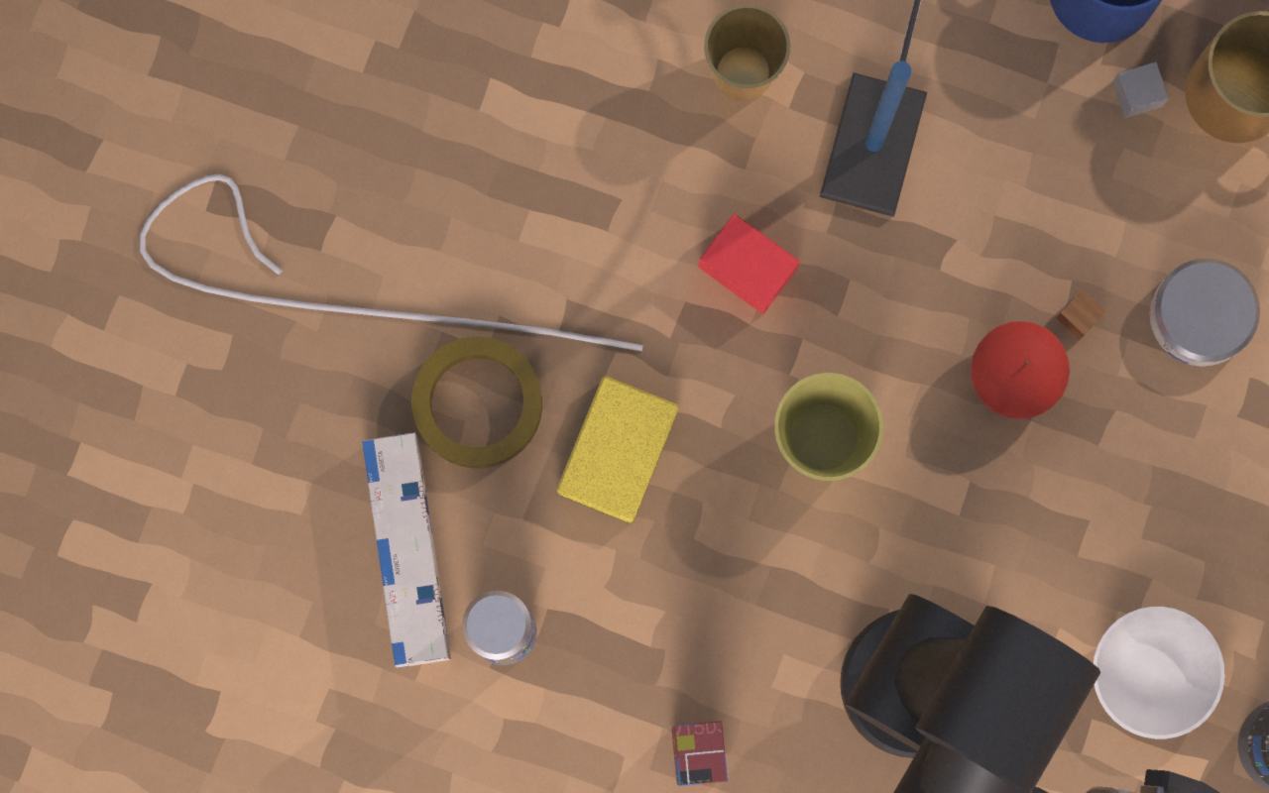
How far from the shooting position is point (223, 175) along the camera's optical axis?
2414mm

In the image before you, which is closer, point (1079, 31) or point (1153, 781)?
point (1153, 781)

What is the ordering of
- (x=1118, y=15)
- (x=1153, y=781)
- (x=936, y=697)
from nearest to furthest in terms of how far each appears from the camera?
(x=936, y=697) → (x=1153, y=781) → (x=1118, y=15)

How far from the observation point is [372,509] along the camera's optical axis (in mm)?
2345

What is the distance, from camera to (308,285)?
240.7 cm

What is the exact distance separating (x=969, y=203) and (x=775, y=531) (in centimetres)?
31.6

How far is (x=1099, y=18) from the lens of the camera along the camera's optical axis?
2.360m

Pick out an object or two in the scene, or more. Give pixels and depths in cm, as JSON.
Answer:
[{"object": "box", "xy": [749, 264], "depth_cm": 236.9}, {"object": "bowl", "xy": [1159, 672], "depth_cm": 236.2}]

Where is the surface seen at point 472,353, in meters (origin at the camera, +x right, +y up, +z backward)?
(-0.132, 0.035, -2.375)

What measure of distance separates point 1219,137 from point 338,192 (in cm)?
72.9

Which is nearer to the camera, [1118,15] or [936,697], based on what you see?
[936,697]

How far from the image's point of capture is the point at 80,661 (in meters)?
2.369

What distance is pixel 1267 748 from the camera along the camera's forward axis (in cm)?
224.7

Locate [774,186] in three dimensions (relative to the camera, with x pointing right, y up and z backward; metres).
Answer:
(0.116, 0.173, -2.416)

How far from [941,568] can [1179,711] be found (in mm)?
222

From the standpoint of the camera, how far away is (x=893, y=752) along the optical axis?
232.7 centimetres

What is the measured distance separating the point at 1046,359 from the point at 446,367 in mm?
484

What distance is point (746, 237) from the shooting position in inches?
93.36
